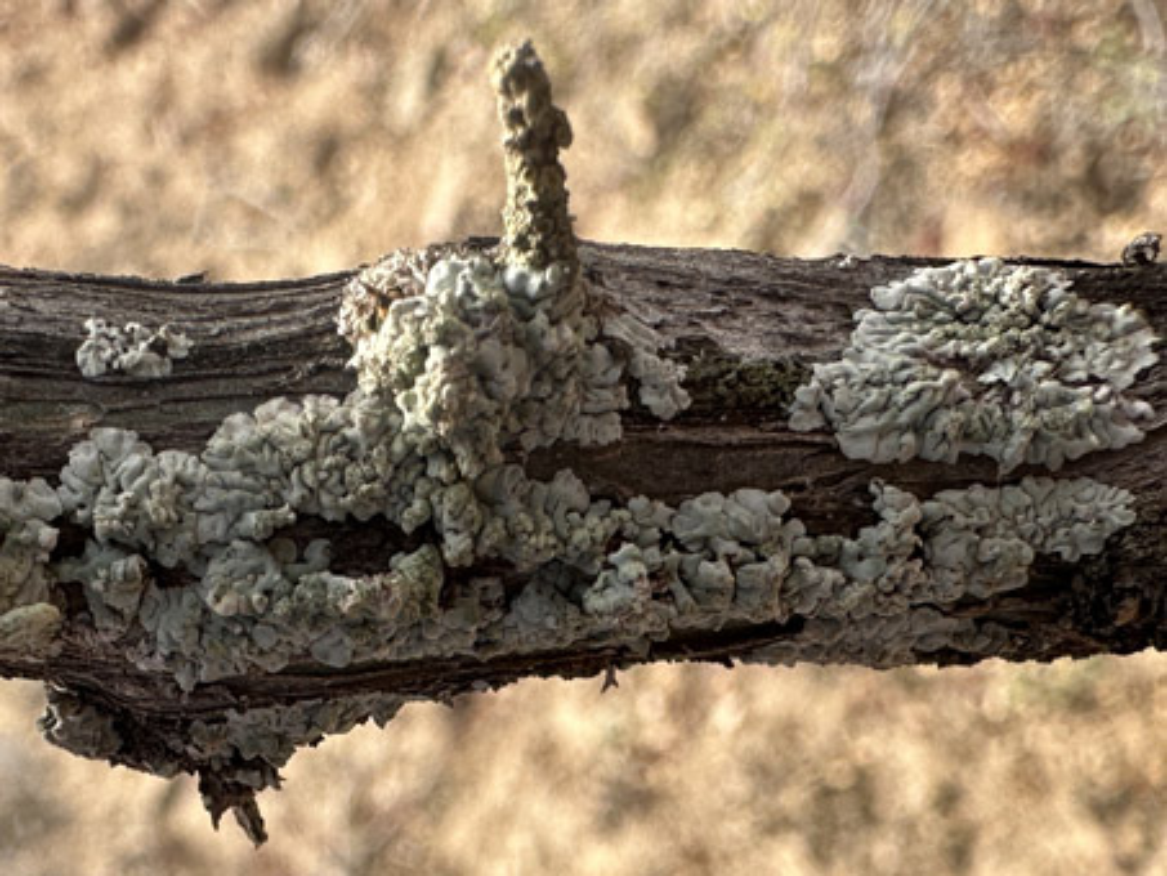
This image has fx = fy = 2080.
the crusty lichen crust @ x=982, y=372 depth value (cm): 16.1
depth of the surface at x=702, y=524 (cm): 15.3
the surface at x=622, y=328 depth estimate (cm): 15.3
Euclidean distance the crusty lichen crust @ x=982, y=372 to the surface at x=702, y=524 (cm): 2.6
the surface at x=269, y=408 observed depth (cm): 14.7
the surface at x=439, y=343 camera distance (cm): 14.1
